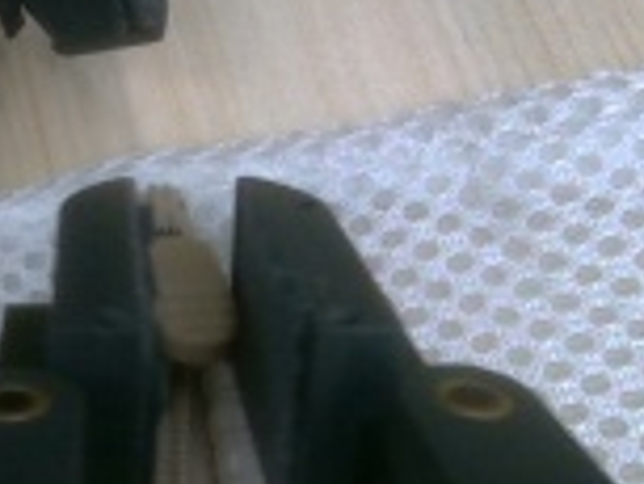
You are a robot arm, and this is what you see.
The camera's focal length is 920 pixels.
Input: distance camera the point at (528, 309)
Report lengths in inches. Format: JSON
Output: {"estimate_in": 4.8}
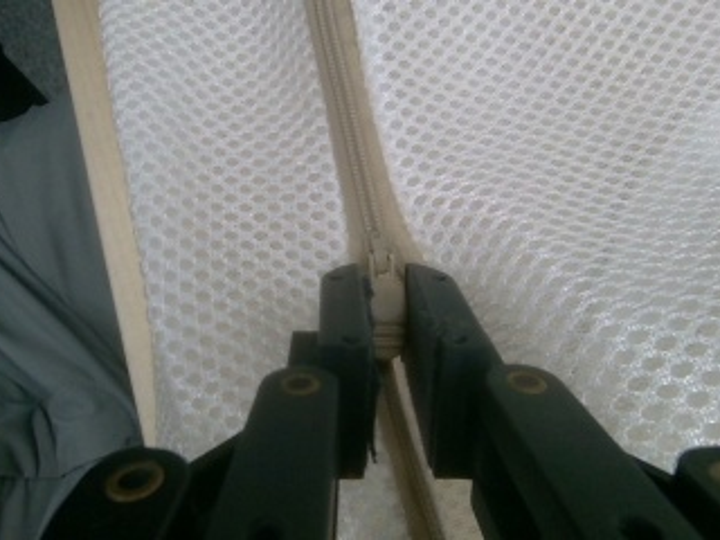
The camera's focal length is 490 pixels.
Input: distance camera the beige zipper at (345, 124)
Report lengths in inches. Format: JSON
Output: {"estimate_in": 4.3}
